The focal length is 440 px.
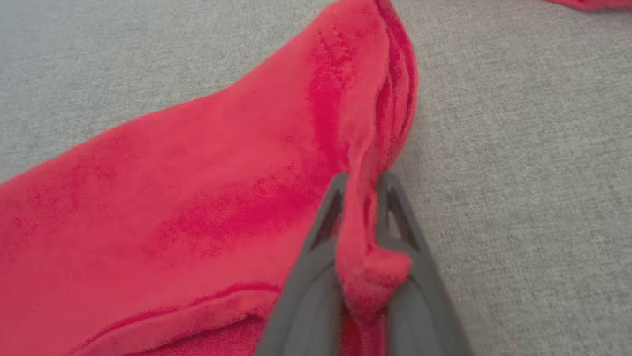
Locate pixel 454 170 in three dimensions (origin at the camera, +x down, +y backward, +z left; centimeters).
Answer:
(-0.2, -13.5, -4.4)

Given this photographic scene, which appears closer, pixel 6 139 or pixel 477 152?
pixel 477 152

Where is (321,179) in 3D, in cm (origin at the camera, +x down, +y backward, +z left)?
(0.0, -12.8, -0.2)

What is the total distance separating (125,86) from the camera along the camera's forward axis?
190 millimetres

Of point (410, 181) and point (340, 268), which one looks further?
point (410, 181)

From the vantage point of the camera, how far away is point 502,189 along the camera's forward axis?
12.8 cm

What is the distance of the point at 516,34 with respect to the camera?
15.8 cm

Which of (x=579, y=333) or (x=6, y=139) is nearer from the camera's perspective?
(x=579, y=333)

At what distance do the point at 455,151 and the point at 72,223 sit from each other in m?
0.124

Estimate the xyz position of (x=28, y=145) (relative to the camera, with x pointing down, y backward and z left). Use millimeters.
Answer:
(-13, -181, 109)

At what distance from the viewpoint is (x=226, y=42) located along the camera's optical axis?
19.5cm

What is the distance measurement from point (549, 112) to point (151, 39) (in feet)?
0.570

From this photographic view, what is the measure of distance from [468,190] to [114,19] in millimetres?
190

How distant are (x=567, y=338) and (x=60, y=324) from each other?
137mm

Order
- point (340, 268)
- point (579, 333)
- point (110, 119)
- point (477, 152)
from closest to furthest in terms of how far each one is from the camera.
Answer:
point (340, 268), point (579, 333), point (477, 152), point (110, 119)

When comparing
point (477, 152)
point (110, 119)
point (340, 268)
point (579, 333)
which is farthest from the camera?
point (110, 119)

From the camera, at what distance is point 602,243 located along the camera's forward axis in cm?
11.3

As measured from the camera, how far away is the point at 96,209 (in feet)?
0.488

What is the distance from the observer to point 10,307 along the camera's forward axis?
0.468 feet

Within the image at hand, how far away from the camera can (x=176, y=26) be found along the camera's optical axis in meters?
0.209

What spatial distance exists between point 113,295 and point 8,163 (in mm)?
82

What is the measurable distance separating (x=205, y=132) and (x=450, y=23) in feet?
0.347

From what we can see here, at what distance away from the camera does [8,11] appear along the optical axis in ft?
0.810
